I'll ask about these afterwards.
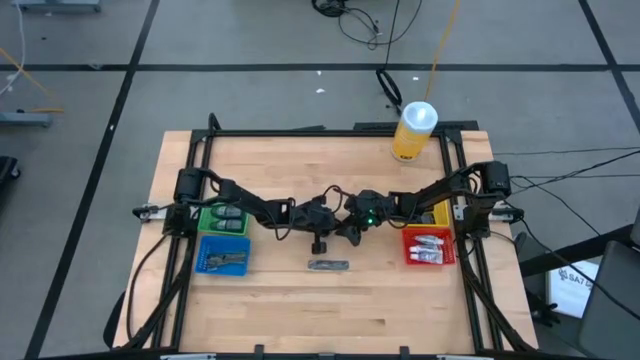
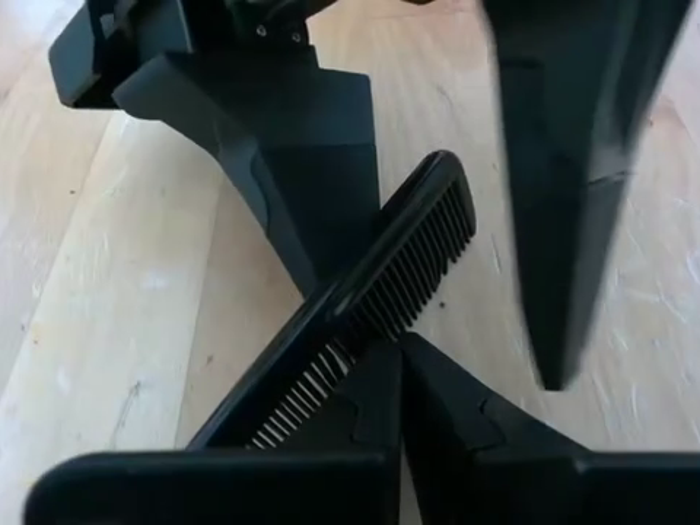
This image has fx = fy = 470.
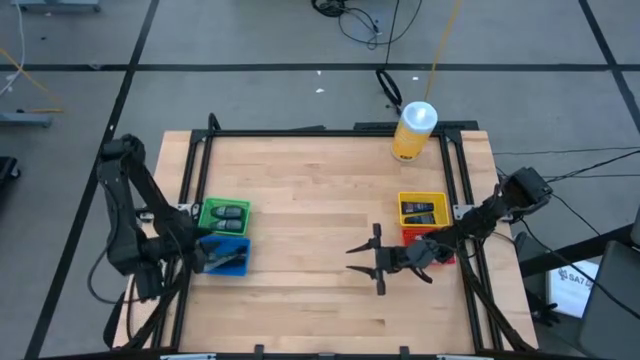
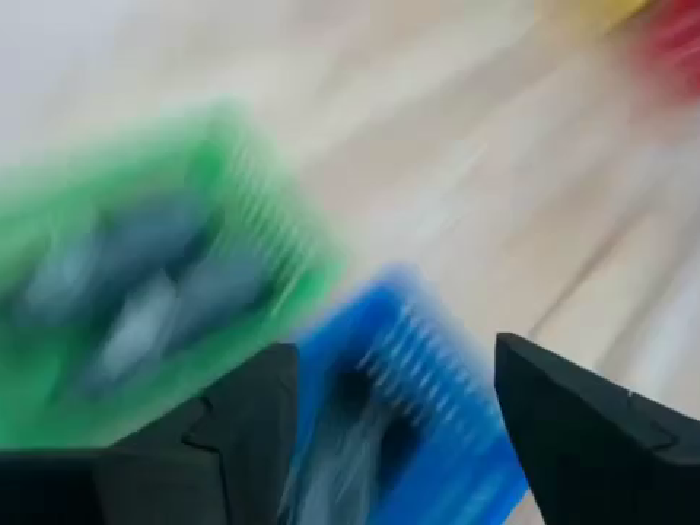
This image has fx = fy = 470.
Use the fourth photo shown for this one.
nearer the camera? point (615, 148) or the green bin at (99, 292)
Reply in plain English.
Looking at point (615, 148) and the green bin at (99, 292), the camera sits closer to the green bin at (99, 292).
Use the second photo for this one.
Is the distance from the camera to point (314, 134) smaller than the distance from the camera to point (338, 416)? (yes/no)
no
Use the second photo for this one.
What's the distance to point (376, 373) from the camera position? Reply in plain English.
The estimated depth of point (376, 373) from the camera is 0.083 m.
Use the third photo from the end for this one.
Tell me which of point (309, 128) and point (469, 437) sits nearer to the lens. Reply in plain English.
Checking point (309, 128) against point (469, 437), the one with less depth is point (469, 437).
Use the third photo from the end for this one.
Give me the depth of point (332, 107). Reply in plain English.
Point (332, 107) sits 0.095 m from the camera.
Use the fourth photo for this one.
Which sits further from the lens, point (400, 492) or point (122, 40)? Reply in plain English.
Checking point (122, 40) against point (400, 492), the farther from the camera turns out to be point (122, 40).
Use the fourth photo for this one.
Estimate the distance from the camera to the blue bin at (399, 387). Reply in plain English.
The camera sees the blue bin at (399, 387) at a depth of 0.221 m.
